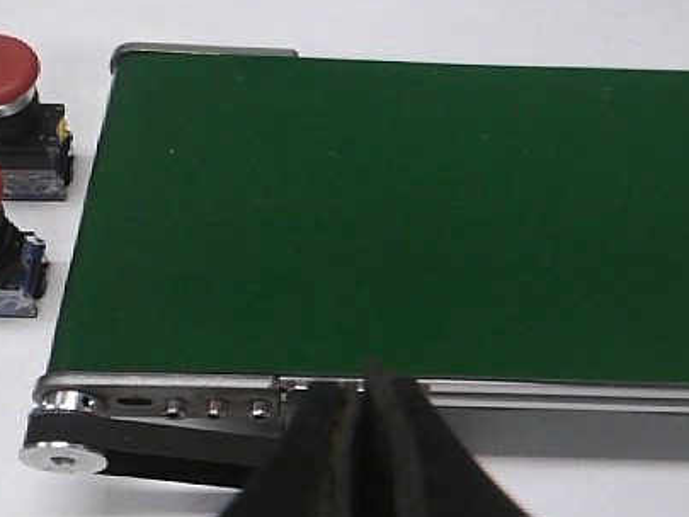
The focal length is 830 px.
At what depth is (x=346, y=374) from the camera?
284 millimetres

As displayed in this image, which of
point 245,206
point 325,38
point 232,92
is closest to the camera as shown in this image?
point 245,206

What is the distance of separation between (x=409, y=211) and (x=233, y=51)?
109mm

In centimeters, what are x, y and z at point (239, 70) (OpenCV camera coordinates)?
(-4.5, -8.0, 35.6)

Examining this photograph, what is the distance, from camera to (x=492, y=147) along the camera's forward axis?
13.35 inches

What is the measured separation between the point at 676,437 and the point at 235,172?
0.697 feet

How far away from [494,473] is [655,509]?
0.065 m

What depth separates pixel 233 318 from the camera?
0.293 metres

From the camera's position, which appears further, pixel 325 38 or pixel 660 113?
pixel 325 38

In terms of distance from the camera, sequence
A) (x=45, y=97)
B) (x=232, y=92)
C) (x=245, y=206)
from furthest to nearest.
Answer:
(x=45, y=97), (x=232, y=92), (x=245, y=206)

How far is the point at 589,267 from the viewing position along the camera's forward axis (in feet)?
1.016

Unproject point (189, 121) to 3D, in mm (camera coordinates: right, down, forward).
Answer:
(-63, -56, 341)

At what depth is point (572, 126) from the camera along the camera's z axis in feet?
1.137

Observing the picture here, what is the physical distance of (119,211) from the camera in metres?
0.316

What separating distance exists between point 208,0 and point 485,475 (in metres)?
0.437

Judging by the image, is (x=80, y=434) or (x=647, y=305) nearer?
(x=80, y=434)

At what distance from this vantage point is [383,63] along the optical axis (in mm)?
361

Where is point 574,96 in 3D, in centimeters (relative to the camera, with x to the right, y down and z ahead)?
(9.8, -7.0, 35.5)

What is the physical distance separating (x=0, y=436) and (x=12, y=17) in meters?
0.244

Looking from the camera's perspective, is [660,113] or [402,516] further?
[660,113]

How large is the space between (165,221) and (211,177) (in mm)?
26

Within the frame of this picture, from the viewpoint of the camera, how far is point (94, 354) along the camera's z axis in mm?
284

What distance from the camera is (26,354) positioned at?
1.171ft
